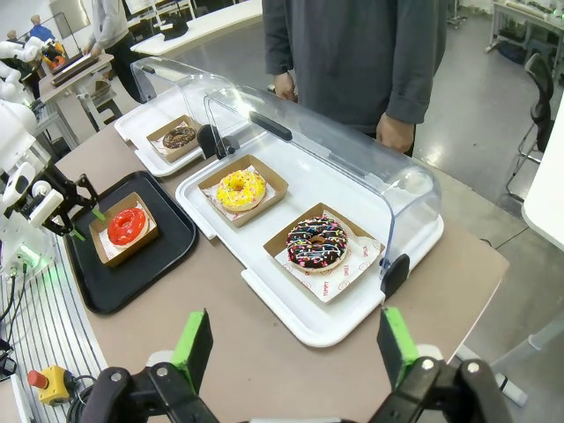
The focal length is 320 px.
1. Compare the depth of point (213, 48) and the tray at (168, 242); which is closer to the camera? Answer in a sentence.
That would be the tray at (168, 242).
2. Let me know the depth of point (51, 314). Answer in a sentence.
Point (51, 314) sits about 68.1 cm away.
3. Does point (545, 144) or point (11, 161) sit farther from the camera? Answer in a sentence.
Point (545, 144) is the more distant one.
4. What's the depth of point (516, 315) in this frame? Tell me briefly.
Maybe 106.9 cm.
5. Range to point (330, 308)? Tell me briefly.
Close to 43.9 cm.
